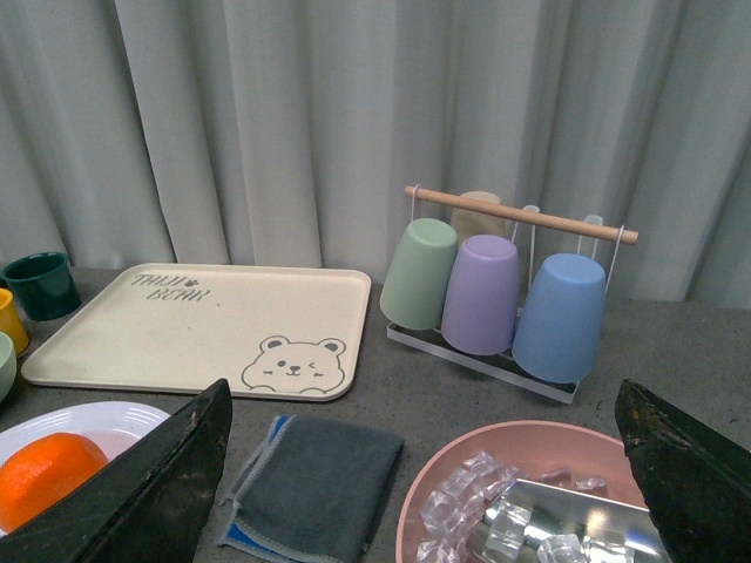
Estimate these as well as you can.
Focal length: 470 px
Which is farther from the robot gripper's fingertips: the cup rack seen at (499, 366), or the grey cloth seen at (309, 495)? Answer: cup rack
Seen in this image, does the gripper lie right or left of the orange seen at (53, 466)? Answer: right
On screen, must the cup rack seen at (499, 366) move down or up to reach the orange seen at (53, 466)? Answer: down
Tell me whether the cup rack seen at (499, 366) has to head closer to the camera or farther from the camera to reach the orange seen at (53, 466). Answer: closer
